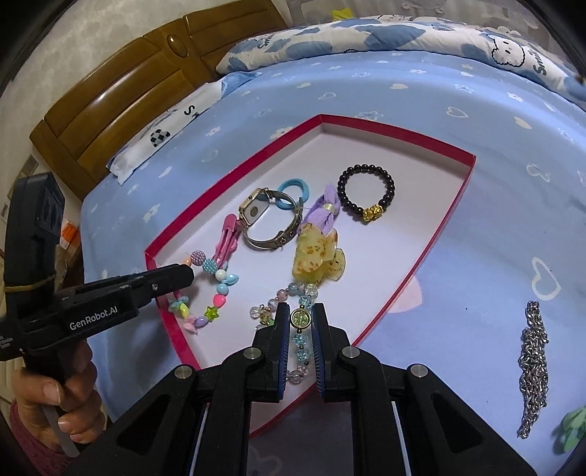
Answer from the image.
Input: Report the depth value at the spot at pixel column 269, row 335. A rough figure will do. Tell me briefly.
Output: 9 cm from the camera.
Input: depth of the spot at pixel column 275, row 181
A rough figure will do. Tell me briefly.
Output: Maybe 25 cm.
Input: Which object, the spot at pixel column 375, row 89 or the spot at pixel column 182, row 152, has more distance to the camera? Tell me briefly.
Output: the spot at pixel column 182, row 152
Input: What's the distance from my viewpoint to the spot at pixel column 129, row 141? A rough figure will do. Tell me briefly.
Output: 76 cm, roughly.
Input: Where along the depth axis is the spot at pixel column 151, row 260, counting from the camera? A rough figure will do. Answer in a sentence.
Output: I'd say 21 cm.
